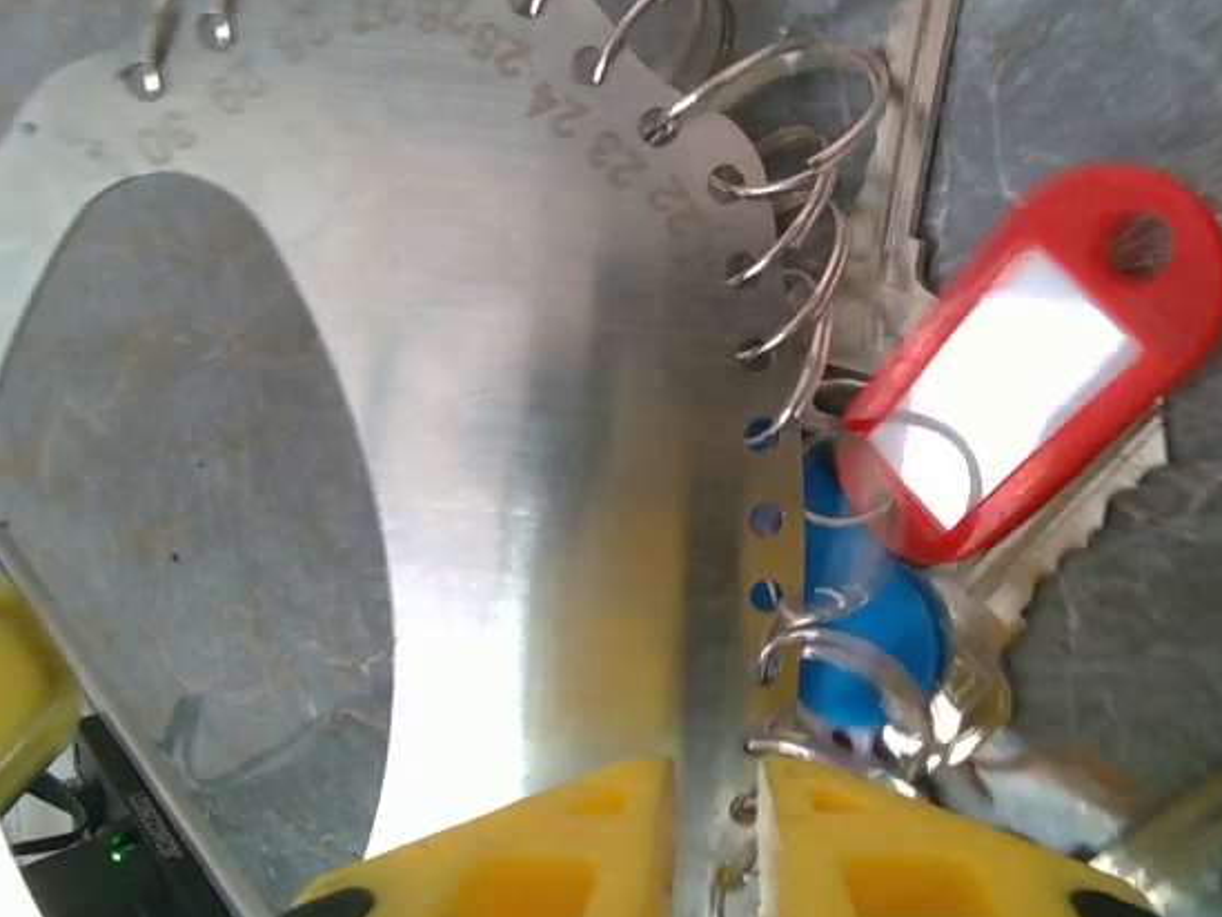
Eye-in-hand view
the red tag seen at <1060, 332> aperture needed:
2.3 centimetres
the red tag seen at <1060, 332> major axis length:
4.3 centimetres
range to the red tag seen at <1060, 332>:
8.5 centimetres
